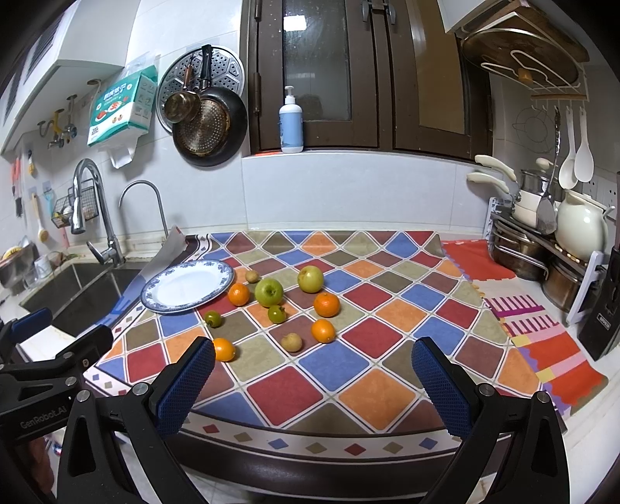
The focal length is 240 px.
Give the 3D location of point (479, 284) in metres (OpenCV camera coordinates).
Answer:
(0.373, 0.041, 0.441)

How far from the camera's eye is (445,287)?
1.442 ft

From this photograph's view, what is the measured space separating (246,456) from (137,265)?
2.297 feet

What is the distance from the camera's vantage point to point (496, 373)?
234mm

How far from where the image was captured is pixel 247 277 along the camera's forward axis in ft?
1.547

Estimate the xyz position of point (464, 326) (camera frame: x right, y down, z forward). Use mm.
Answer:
(250, 99, 331)

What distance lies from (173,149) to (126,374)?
60.3cm

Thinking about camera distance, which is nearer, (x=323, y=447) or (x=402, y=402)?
(x=323, y=447)

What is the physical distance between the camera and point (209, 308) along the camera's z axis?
0.400m

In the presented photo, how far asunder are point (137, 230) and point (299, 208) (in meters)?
0.592

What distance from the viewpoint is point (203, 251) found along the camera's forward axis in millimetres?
641

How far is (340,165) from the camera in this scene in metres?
0.567

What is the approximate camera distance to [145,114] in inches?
17.73

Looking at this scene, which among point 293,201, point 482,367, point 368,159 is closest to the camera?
point 482,367

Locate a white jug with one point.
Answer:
(579,229)

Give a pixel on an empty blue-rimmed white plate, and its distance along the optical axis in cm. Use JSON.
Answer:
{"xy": [188, 286], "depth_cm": 46.6}

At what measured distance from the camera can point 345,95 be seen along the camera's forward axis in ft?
1.785

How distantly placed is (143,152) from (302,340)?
2.391 feet

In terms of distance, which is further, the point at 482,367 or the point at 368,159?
the point at 368,159
